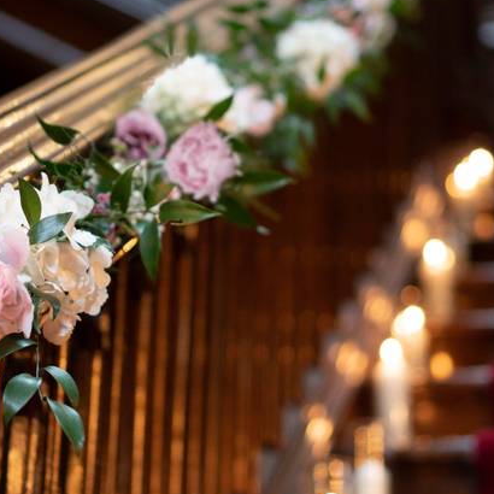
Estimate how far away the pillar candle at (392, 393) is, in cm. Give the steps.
Opposite edges: (386, 338), (400, 448)
Actual size ~ 20.3 cm
Size in pixels = sqrt((400 - 386)**2 + (448 - 338)**2) = 111 px
Focal length ~ 1380 px
Distance = focal length * actual size / size in pixels = 1380 * 20.3 / 111 = 252.4 cm
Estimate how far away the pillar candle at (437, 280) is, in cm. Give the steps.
Opposite edges: (441, 238), (433, 323)
Actual size ~ 19.3 cm
Size in pixels = sqrt((441 - 433)**2 + (323 - 238)**2) = 85 px
Distance = focal length * actual size / size in pixels = 1380 * 19.3 / 85 = 313.3 cm
